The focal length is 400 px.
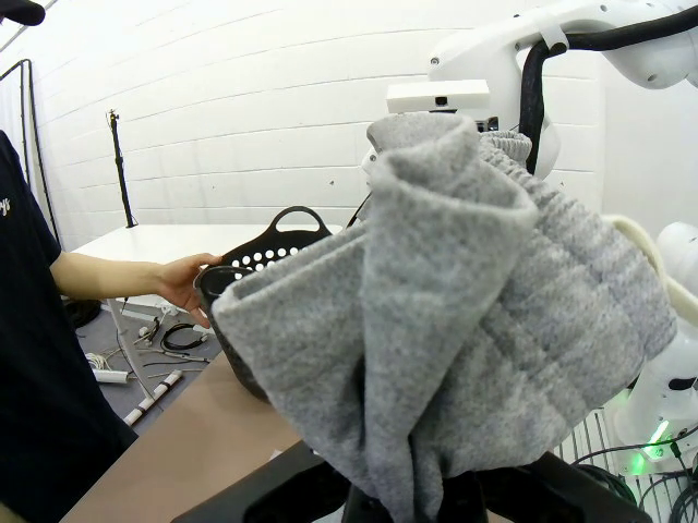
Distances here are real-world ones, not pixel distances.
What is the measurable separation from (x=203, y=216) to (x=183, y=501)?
181.3cm

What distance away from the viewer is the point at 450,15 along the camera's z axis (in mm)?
1343

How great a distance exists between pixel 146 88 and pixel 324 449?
230.2cm

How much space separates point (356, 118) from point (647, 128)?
1.257 m

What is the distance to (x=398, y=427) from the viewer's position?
2.55 inches

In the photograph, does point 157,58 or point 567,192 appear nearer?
point 567,192

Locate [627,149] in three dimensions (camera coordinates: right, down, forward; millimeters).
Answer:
(1144, -478, 1279)

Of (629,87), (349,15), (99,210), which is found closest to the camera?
(629,87)

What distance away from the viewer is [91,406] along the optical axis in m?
0.496

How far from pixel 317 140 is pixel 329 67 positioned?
334 millimetres

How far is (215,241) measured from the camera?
1315 mm

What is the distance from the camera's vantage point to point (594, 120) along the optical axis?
130.7 cm

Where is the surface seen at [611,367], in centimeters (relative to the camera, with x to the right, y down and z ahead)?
(5.1, 2.0, 6.3)

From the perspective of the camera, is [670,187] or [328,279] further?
[670,187]

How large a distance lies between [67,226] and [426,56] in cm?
270.1

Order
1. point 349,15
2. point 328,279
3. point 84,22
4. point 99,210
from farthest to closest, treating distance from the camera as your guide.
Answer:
point 99,210, point 84,22, point 349,15, point 328,279

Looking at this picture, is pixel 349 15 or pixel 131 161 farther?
pixel 131 161

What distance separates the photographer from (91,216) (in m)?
2.309

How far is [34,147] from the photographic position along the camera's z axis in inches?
87.04

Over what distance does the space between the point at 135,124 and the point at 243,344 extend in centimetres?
236.5

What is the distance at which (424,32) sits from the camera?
4.594 feet

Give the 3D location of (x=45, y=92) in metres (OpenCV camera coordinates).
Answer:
(-2.177, -1.254, 2.019)

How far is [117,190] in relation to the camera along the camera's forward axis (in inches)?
84.44
